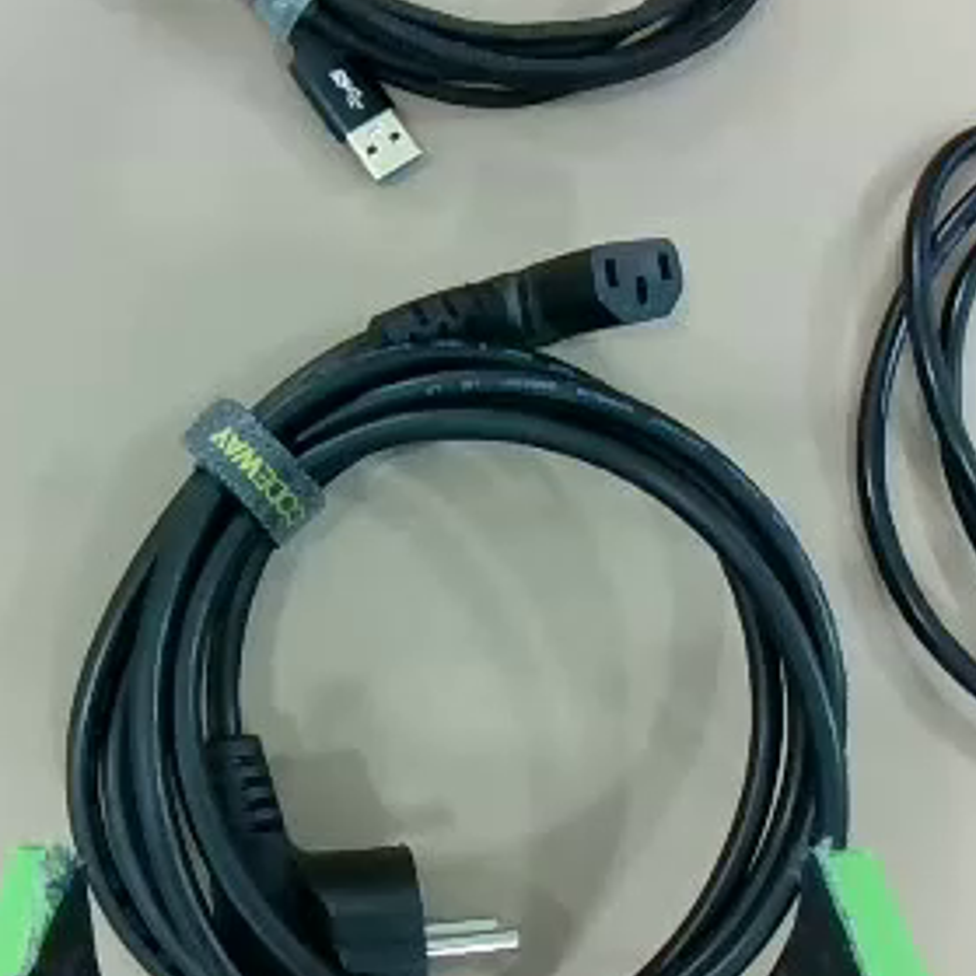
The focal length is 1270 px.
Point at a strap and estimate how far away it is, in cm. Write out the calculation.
Location: (243, 474)
Opposite edges: (200, 415), (306, 521)
Size in the image = √((306 − 200)² + (521 − 415)²) = 150 px
Actual size ≈ 2.8 cm
Distance = focal length × actual size ÷ size in the image = 1270 × 2.8 ÷ 150 = 23.7 cm
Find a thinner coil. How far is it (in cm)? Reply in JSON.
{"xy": [907, 407], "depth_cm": 28.5}
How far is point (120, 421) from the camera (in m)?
0.253
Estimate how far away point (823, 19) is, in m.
0.294
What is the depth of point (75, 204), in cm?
25.6
